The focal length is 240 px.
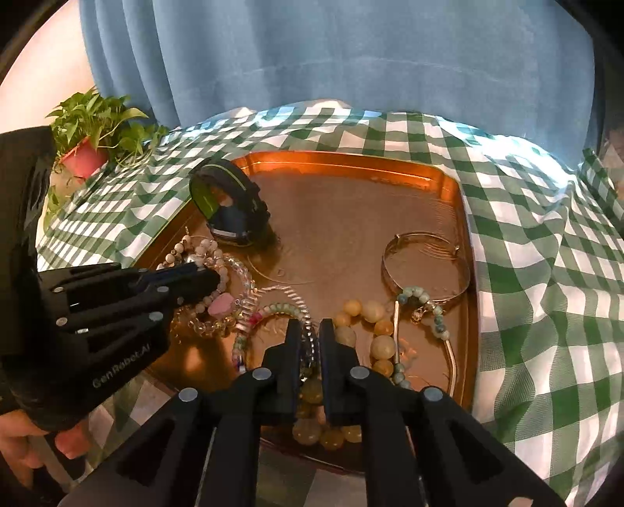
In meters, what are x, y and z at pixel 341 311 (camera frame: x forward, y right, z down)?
(0.136, 0.018, 0.027)

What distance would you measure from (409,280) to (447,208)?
95 mm

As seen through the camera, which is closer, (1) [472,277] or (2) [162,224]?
(1) [472,277]

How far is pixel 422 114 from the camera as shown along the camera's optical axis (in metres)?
0.298

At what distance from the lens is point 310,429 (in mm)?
90

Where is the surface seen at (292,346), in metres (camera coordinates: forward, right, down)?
(0.094, -0.008, 0.033)

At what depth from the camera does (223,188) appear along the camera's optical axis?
0.149 m

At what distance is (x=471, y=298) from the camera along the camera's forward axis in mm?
115

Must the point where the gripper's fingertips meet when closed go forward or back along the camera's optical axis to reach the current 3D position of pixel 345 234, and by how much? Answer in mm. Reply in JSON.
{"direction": "forward", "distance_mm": 51}

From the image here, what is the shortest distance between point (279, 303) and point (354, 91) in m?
0.364

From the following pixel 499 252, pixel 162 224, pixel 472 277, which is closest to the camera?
pixel 472 277

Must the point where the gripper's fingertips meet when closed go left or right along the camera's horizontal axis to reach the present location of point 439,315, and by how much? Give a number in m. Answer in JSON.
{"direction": "right", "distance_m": 0.070}

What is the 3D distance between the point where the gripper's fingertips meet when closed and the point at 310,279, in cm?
3.8

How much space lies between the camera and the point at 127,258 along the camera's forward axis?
0.609 ft

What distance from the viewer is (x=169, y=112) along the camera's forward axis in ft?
1.429

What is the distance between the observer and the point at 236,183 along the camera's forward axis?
151 millimetres

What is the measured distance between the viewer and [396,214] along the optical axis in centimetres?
18.9

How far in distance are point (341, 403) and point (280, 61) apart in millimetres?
502

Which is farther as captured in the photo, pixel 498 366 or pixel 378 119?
pixel 378 119

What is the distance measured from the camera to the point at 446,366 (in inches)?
4.12

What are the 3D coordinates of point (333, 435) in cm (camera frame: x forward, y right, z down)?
(8.8, 1.0, 7.7)

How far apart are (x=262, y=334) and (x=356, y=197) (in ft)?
0.476

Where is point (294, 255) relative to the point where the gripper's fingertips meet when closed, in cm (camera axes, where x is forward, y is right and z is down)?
(4.3, -1.3, -4.3)

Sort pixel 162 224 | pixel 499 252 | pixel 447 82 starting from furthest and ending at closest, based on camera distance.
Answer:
1. pixel 447 82
2. pixel 162 224
3. pixel 499 252

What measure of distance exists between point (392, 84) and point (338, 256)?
12.39 inches

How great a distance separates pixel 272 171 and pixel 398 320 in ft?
0.711

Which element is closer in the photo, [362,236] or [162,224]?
[362,236]
